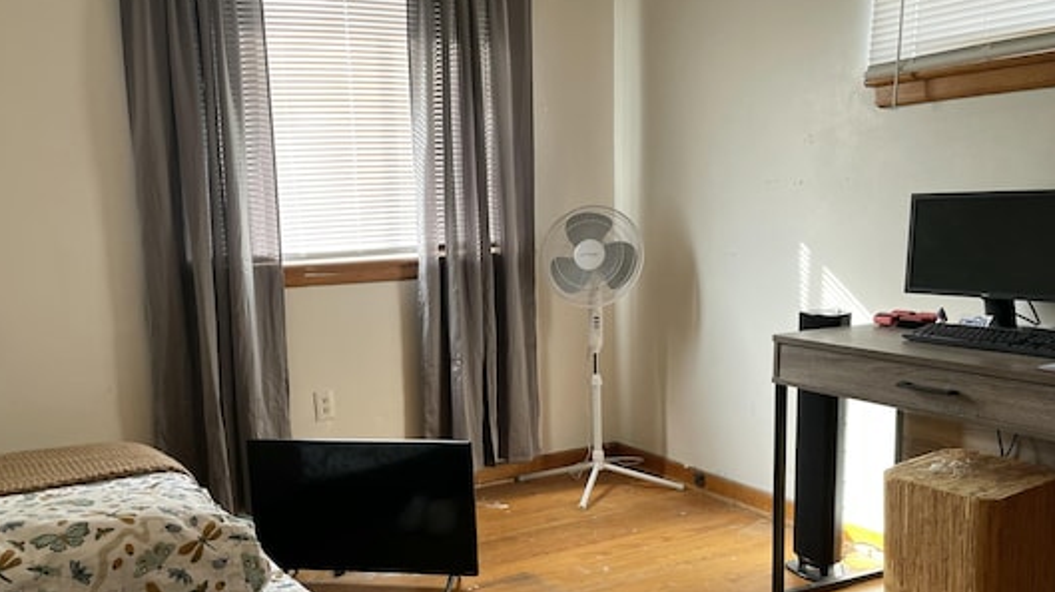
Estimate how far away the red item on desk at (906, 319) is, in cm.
282.0
